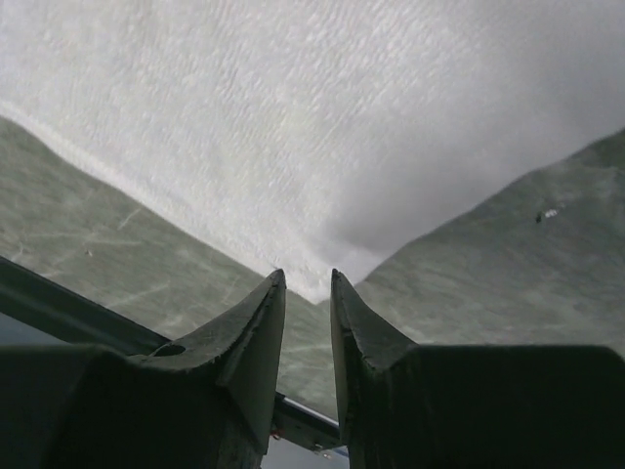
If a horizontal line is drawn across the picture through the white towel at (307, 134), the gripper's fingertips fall below it.
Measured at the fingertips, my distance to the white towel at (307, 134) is 2.2in.
